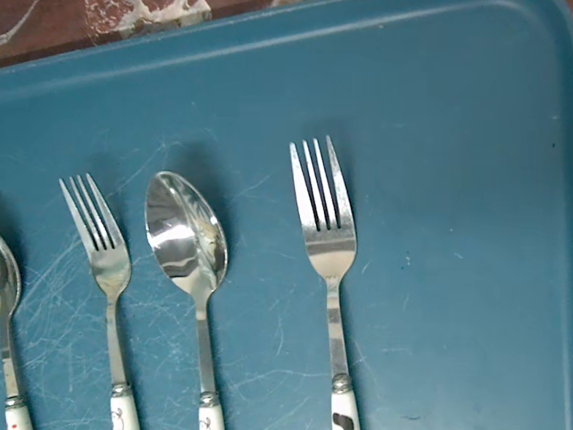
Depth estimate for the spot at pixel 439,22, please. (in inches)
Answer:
7.9
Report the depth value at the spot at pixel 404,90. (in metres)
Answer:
0.206
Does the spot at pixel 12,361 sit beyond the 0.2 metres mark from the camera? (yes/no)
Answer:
Yes.
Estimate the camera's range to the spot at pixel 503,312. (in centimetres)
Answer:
18.3
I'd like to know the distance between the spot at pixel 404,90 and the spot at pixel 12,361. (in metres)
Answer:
0.242
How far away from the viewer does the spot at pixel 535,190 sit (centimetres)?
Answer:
18.0
